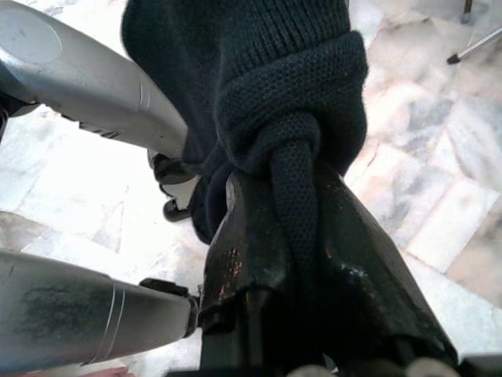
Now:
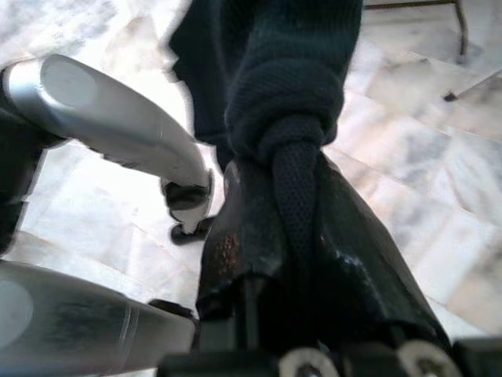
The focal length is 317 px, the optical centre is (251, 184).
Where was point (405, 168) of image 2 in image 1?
[405, 135]
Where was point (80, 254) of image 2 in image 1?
[71, 233]
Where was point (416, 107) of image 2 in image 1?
[418, 71]
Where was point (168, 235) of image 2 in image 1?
[161, 211]
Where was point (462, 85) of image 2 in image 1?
[466, 45]
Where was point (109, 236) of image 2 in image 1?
[100, 214]
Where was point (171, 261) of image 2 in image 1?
[165, 237]
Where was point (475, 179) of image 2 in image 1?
[478, 145]
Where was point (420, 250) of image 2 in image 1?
[421, 219]
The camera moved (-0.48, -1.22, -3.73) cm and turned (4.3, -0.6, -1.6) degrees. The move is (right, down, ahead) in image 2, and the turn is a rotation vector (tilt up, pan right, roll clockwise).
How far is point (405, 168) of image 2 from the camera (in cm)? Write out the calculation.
In image 1: (405, 135)
Lens distortion: small
Corrected for the turn = (405, 135) rotated by (-4.3, 0.6, 1.6) degrees = (409, 163)
Shift in y = 163 - 168 = -5 px, too small to triangulate
Estimated depth ≈ 98.6 cm
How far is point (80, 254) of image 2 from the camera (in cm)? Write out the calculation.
In image 1: (71, 233)
Lens distortion: small
Corrected for the turn = (71, 233) rotated by (-4.3, 0.6, 1.6) degrees = (71, 252)
Shift in x = 71 - 80 = -9 px, too small to triangulate
Estimated depth ≈ 89.9 cm
